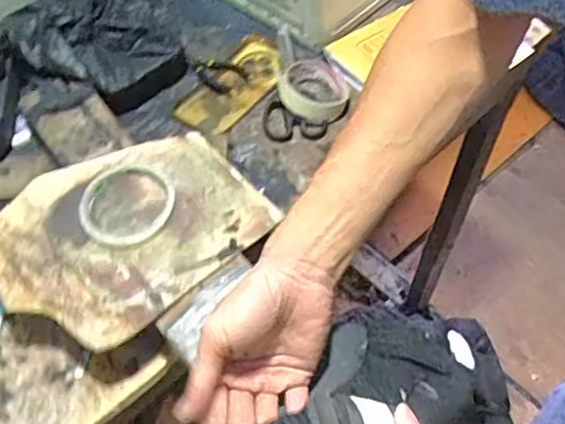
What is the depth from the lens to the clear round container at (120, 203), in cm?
60.4
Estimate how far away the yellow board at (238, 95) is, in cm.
81.5
